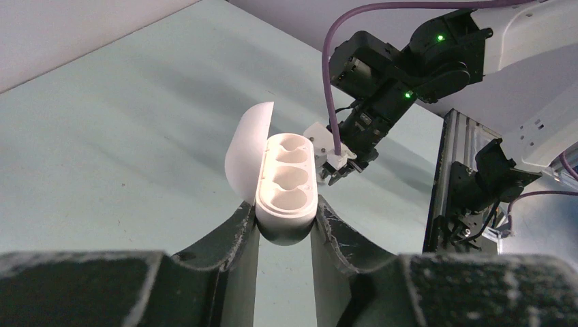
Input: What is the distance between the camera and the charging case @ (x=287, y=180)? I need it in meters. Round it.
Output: 0.13 m.
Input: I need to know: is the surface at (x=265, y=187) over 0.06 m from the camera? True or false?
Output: True.
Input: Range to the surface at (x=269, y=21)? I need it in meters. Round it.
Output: 0.85 m.
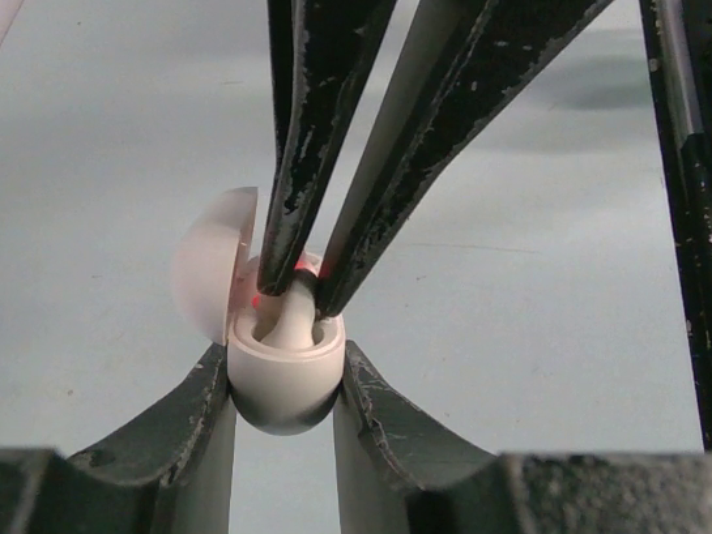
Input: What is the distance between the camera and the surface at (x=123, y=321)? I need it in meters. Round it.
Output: 0.46 m.
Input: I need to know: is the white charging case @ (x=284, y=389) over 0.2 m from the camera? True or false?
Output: False.
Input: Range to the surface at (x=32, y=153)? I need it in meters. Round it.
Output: 0.56 m.
